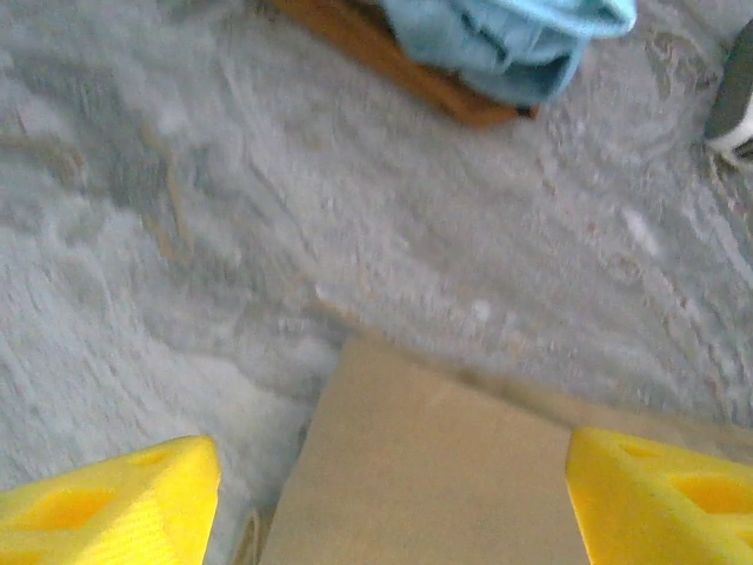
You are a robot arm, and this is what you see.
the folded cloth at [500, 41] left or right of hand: Right.
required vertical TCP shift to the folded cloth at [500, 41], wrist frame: Up: 3.2 in.
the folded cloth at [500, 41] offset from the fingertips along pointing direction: 6.1 in.
